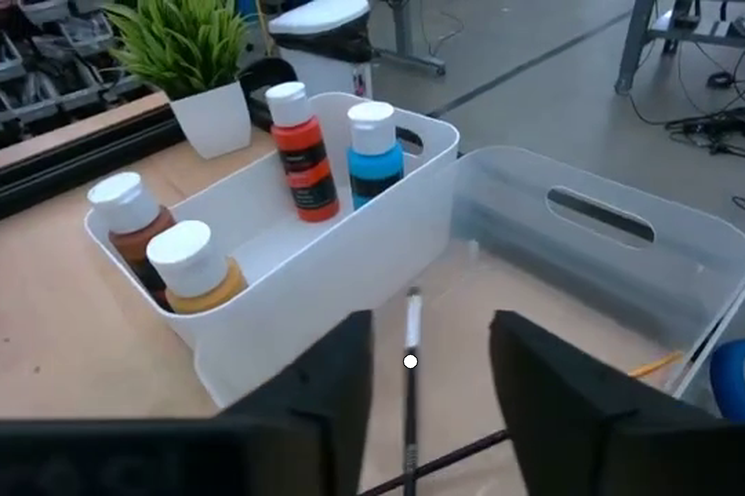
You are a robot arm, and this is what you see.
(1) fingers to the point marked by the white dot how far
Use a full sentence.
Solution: The separation between the fingertips and the point marked by the white dot measures 13.3 cm.
